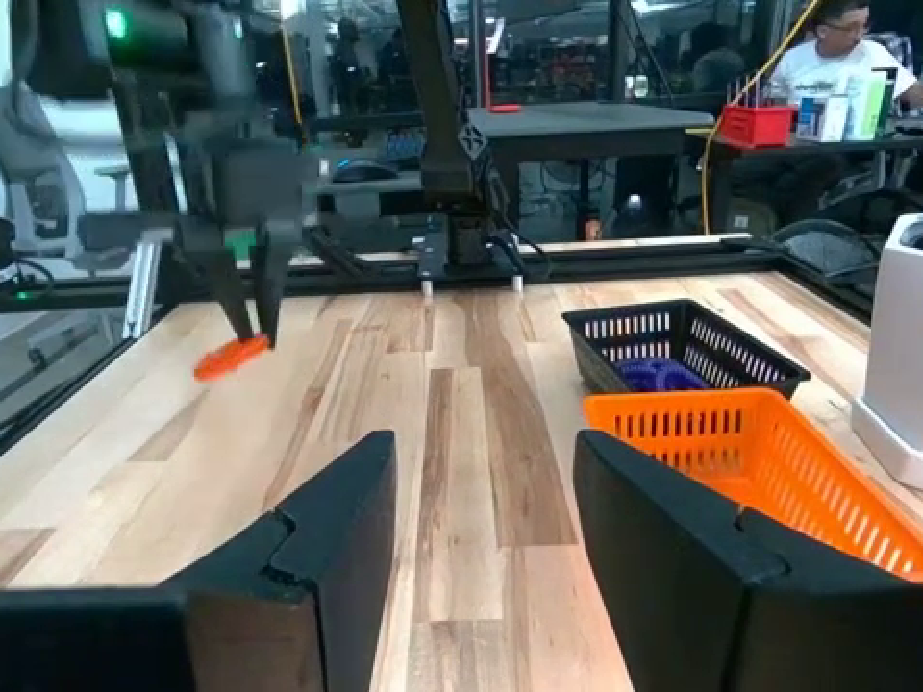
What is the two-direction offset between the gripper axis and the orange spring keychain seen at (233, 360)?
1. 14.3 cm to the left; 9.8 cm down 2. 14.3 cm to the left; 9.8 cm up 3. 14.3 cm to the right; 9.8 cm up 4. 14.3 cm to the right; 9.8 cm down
1
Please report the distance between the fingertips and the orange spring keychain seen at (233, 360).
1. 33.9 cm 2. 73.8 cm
1
